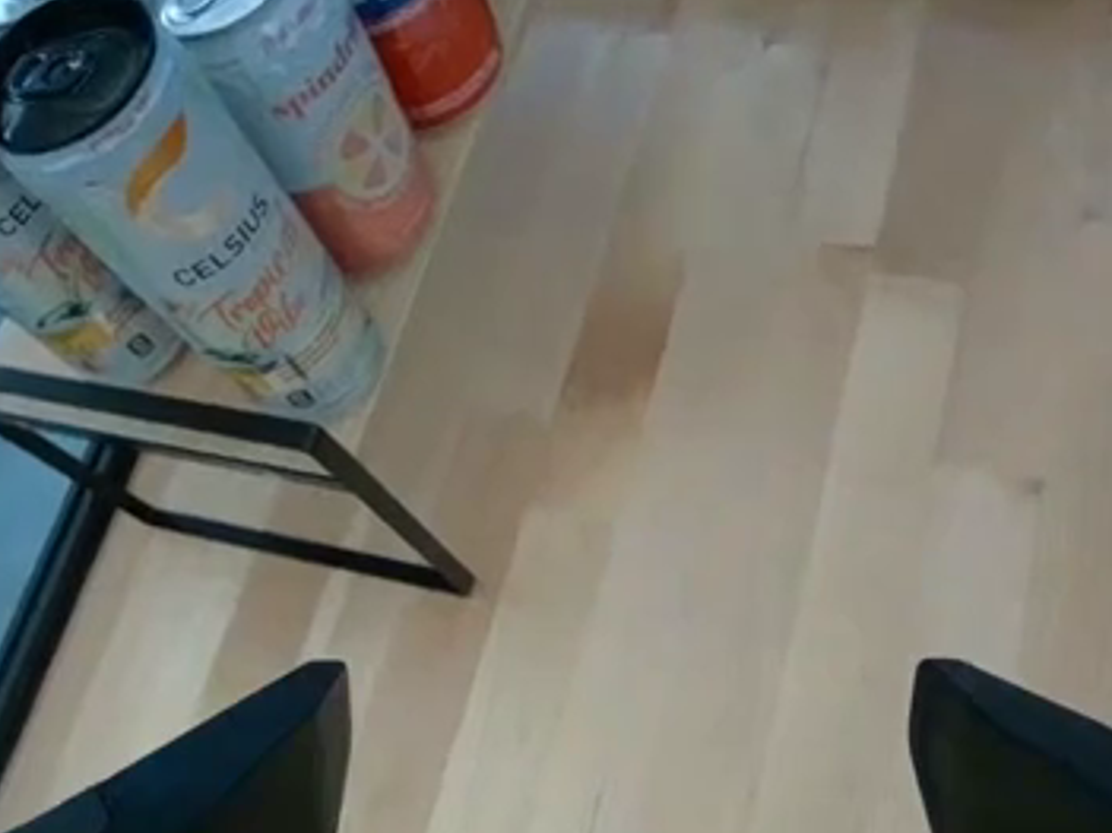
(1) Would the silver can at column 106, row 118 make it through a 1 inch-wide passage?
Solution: nope
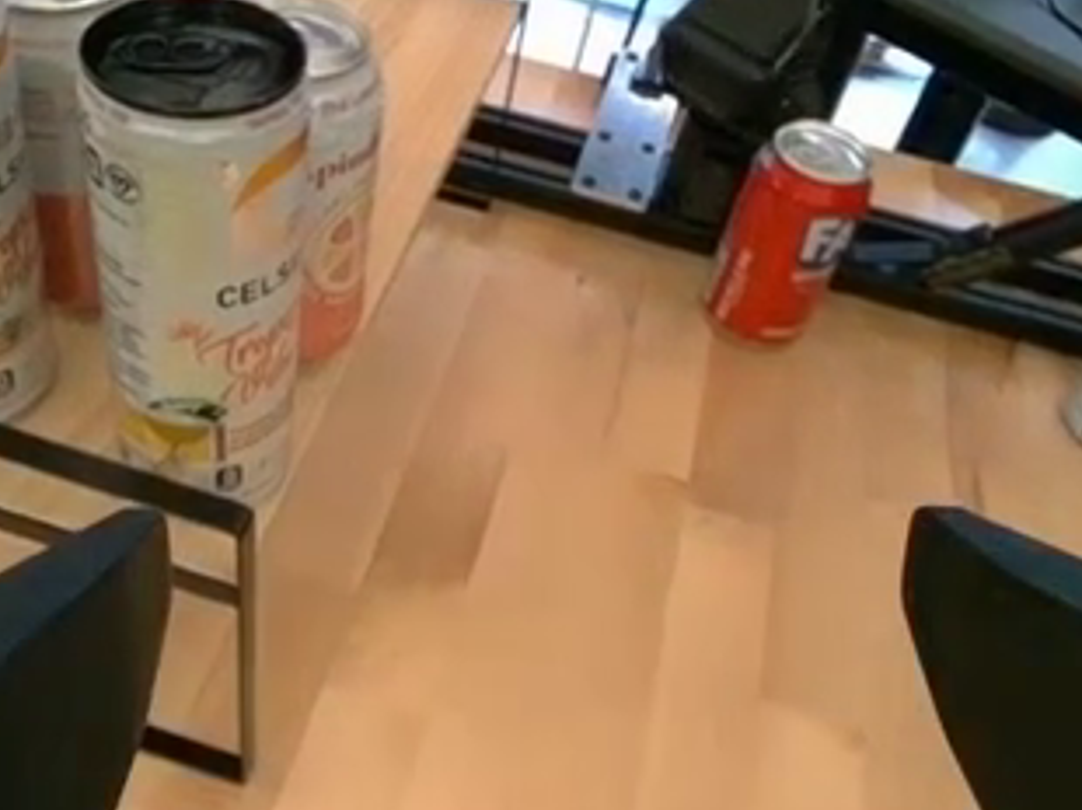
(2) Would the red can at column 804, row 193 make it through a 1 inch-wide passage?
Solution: nope
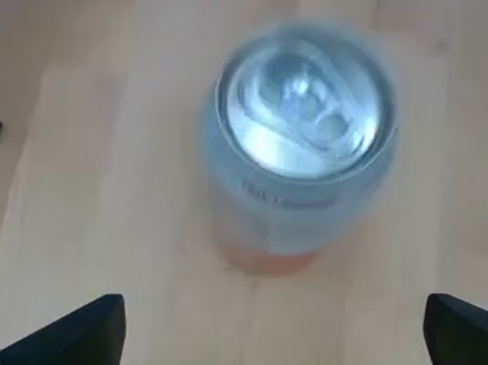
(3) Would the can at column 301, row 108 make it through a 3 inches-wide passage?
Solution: yep
